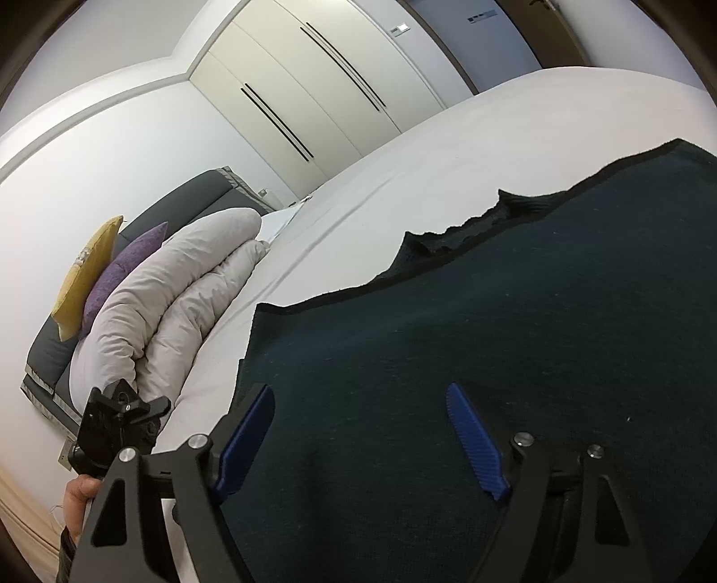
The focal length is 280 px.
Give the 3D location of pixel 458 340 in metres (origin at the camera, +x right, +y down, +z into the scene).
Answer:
(0.048, 0.015, 0.127)

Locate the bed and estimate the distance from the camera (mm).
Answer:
(493, 148), 290 mm

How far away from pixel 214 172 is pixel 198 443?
2.45 metres

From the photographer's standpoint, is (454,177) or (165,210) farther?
(165,210)

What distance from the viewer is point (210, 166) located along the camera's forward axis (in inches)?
76.87

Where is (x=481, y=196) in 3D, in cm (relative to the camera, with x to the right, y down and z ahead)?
(11.5, -10.4, 22.3)

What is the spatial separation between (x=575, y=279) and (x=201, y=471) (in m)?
0.16

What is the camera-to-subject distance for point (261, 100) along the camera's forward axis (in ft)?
6.53

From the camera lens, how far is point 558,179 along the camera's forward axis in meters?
0.16

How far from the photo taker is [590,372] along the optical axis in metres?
0.07

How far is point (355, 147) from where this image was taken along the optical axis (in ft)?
7.52

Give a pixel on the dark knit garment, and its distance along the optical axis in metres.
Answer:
(493, 337), 0.114 metres

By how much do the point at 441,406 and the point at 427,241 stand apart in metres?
0.14

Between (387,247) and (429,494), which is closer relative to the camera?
(429,494)

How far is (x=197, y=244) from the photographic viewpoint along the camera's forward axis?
0.73 meters

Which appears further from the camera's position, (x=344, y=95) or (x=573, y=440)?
(x=344, y=95)

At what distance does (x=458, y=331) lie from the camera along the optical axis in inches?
5.11

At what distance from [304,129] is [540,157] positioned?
2.67 m

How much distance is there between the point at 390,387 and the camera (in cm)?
13.4
